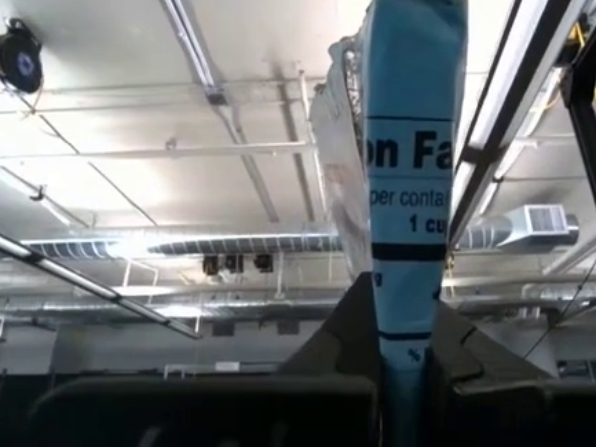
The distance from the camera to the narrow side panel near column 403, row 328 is 7 centimetres.
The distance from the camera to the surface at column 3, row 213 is 449 centimetres.
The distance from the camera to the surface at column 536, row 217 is 378 centimetres.
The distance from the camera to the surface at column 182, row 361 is 519 centimetres.
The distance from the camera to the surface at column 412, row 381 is 7 centimetres.
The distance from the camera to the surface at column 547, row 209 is 381 centimetres.
